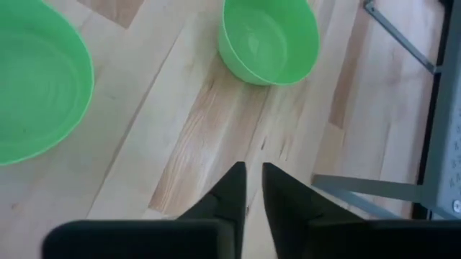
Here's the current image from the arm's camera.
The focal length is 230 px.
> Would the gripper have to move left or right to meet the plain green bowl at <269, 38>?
right
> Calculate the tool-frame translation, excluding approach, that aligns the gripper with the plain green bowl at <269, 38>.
3.5 cm right, then 6.3 cm up
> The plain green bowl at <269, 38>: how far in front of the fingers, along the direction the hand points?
20.9 cm
